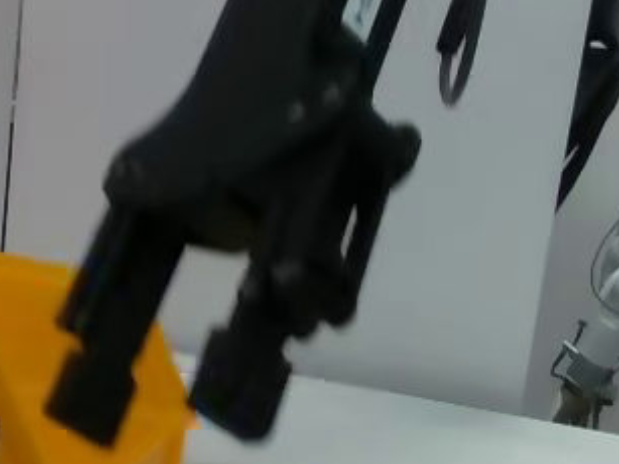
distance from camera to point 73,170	90.0 centimeters.
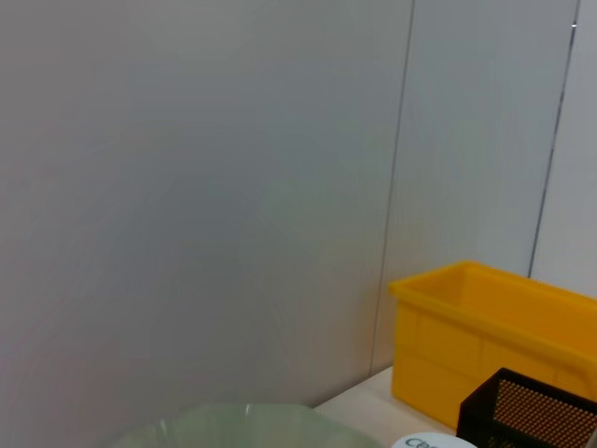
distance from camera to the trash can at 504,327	45.7 centimeters.
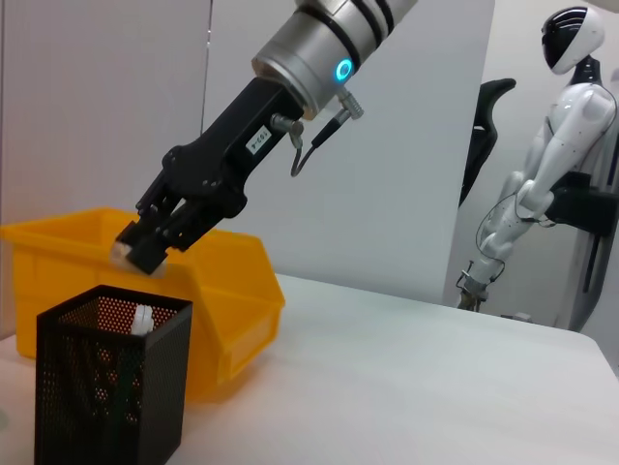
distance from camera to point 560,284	250.3 centimeters.
